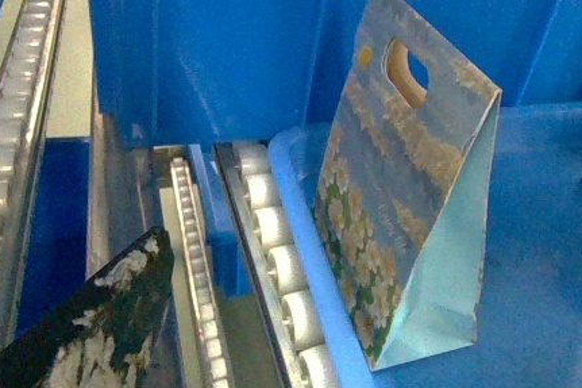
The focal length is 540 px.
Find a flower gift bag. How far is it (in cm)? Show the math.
Location: (403, 183)
Endpoints: (386, 367), (420, 17)
Span in pixels = √((420 − 386)² + (367 − 17)²) = 352 px
Physical span ≈ 16.6 cm
Depth = focal length × physical span / span in pixels = 540 × 16.6 / 352 = 25.5 cm
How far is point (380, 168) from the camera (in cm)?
26.1
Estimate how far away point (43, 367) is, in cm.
6.5
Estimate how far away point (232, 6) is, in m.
0.319
